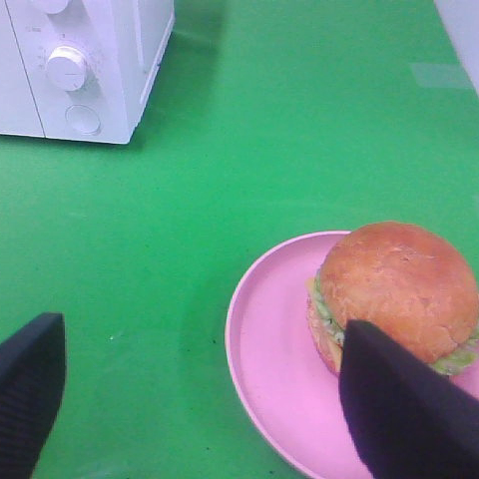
L/R offset to the pink plate near (273, 358) from the tips? Give it in cm.
That's 4.8 centimetres to the right.

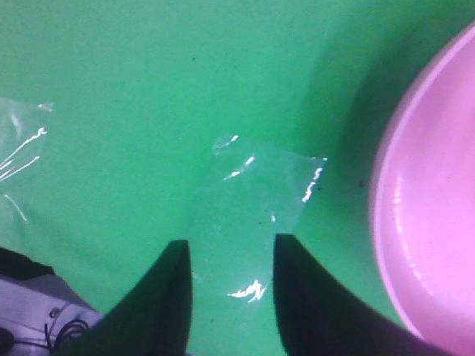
L/R offset to the pink plate near (437, 225) from the tips? Give it in cm.
That's 11.3 centimetres to the right.

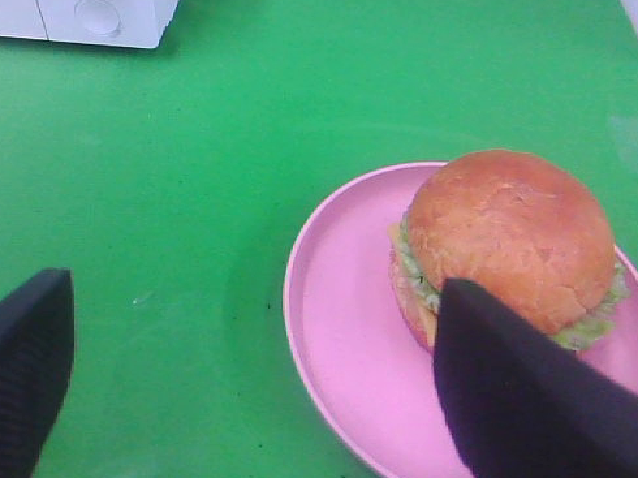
L/R offset to the round pink plate near (340, 310) from the tips? Give it in cm.
That's 4.5 centimetres to the right.

